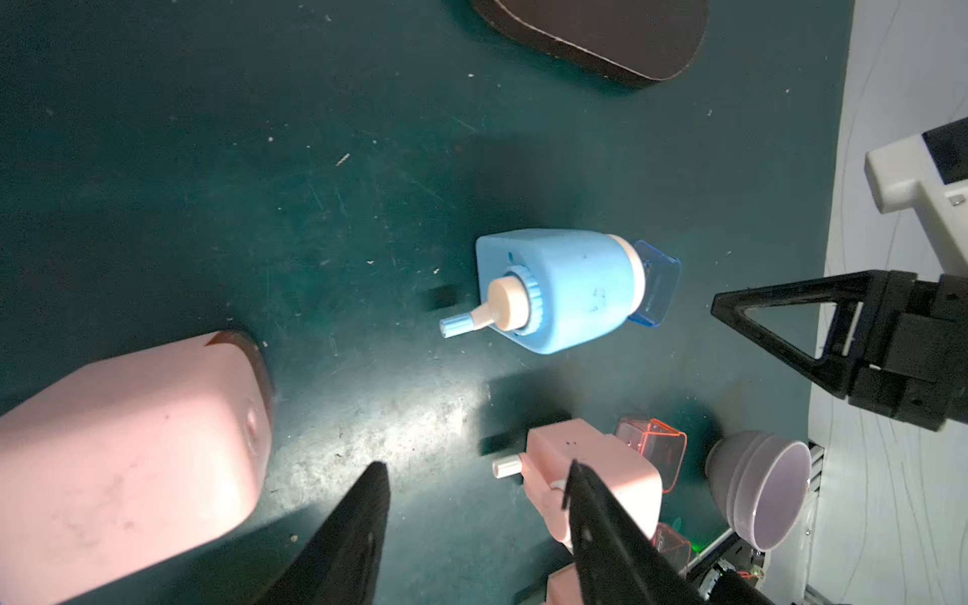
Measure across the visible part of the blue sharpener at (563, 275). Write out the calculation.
Physical size ≈ 6.2 cm
Edge pixels: (549, 354), (572, 230)
Size in the image = √((572 - 549)² + (354 - 230)²) = 126 px
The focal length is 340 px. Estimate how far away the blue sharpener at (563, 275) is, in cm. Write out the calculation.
Depth = focal length × physical size / size in the image = 340 × 6.2 / 126 = 16.7 cm
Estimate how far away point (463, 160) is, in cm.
21.2
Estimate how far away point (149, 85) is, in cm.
14.7
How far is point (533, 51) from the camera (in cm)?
22.1
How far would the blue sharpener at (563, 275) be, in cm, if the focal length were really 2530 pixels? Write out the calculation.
Depth = focal length × physical size / size in the image = 2530 × 6.2 / 126 = 124.5 cm
